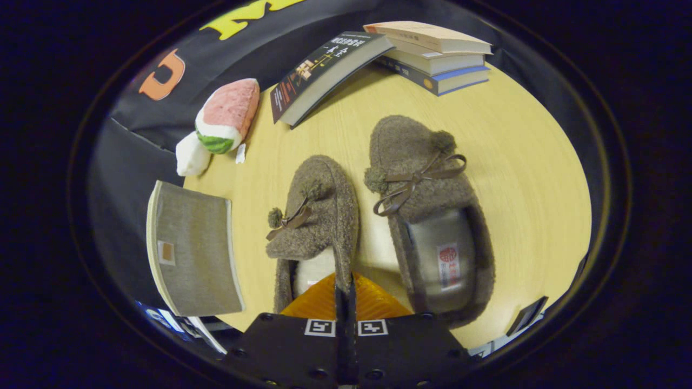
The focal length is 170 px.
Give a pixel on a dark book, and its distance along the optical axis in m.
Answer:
[324, 70], 0.205 m

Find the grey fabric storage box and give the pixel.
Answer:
[189,251]

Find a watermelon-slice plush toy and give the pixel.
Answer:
[224, 116]

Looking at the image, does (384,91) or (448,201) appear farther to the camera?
(384,91)

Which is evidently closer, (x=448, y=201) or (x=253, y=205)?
(x=448, y=201)

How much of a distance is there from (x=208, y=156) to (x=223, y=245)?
33.7 cm

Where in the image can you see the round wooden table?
(530, 178)

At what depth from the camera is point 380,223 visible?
19.0 centimetres

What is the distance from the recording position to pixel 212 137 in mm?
254

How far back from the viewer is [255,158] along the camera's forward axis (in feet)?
1.01

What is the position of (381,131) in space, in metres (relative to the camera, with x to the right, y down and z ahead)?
(0.031, -0.078, 0.167)

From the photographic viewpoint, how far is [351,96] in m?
0.27

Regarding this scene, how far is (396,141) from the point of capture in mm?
154

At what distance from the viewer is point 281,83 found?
292mm

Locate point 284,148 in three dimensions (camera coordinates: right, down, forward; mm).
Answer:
(-119, -101, 285)

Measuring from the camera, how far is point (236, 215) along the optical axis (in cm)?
28.2

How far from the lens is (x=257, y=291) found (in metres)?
0.22

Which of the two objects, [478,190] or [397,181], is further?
[478,190]

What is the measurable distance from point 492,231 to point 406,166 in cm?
13.2

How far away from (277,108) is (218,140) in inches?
5.71

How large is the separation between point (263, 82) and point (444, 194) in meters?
0.72
